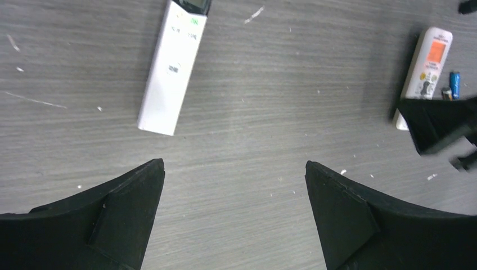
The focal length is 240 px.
left or right of the jaws: the blue battery at [454, 85]
Right
how far forward must the claw go to be level with the blue battery at [454, 85]
Use inches.
About 8.5 inches
